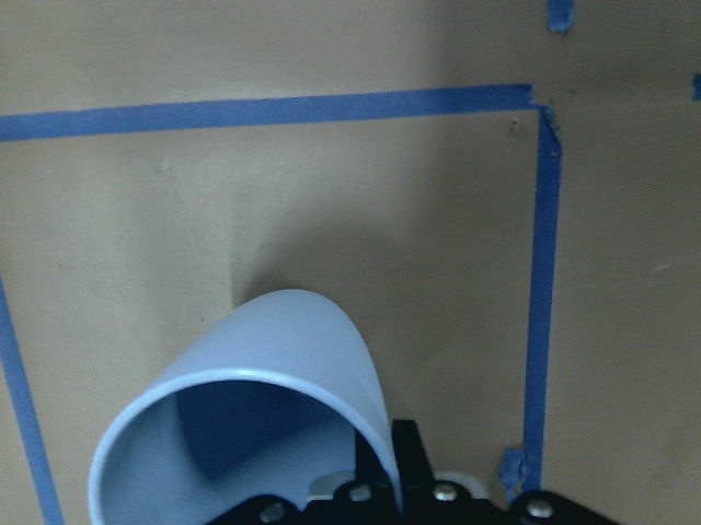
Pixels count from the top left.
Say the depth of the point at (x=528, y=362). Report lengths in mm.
In camera coordinates, the point at (x=528, y=362) has a depth of 231 mm.

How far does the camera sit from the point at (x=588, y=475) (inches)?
The point at (x=588, y=475) has a depth from the camera of 9.8 in.

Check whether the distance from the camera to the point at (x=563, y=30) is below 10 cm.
No

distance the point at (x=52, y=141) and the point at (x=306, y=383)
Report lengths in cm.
The estimated distance from the point at (x=306, y=383) to the point at (x=52, y=141) is 15.4 cm.

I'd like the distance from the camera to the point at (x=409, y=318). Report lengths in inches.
The depth of the point at (x=409, y=318) is 8.8 in.

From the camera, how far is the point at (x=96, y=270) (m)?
From the lens, the point at (x=96, y=270) is about 0.218 m away.

